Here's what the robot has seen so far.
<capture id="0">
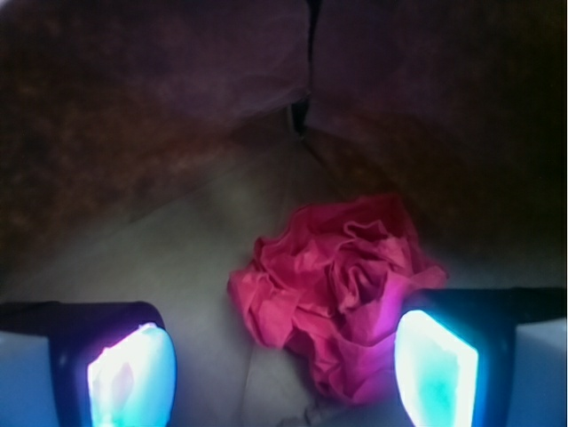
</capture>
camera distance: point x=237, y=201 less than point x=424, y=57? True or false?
False
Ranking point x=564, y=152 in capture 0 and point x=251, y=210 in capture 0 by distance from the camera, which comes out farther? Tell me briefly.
The more distant is point x=251, y=210 in capture 0.
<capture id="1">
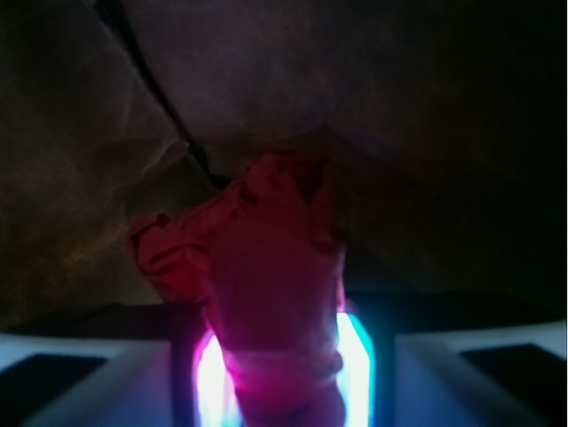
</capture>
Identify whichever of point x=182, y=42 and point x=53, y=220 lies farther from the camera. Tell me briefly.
Looks like point x=53, y=220.
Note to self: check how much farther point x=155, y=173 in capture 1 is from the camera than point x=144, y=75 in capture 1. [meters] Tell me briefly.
It's 0.021 metres farther away.
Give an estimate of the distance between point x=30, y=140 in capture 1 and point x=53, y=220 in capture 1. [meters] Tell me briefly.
About 0.024 metres, straight-line.
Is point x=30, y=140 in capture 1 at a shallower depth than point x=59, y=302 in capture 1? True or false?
True
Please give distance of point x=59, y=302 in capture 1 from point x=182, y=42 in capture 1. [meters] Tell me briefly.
The distance is about 0.084 metres.
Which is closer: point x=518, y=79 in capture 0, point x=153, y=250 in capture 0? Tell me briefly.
That's point x=518, y=79 in capture 0.
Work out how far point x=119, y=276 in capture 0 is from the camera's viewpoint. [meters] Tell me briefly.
Around 0.100 metres.
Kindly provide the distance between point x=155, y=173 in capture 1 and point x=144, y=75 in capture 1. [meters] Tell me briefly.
About 0.026 metres apart.
